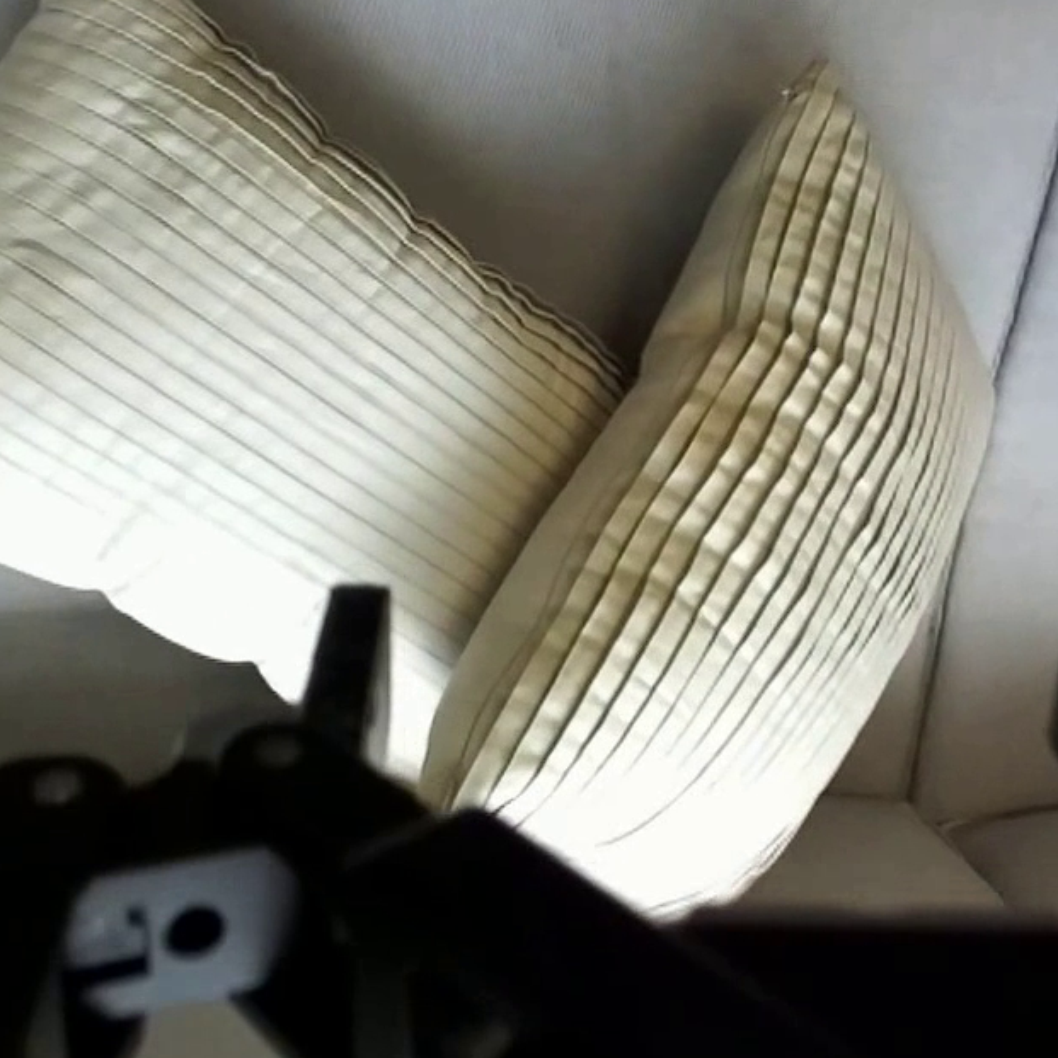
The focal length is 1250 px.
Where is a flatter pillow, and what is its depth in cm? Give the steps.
Location: (181, 375)
Opposite edges: (65, 583), (374, 169)
Size in the image = √((374 - 65)² + (583 - 169)²) = 517 px
Actual size ≈ 24.5 cm
Depth = focal length · actual size / size in the image = 1250 · 24.5 / 517 = 59.2 cm
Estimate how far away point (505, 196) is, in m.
0.701
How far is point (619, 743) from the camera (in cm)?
55.2
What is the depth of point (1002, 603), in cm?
87.3
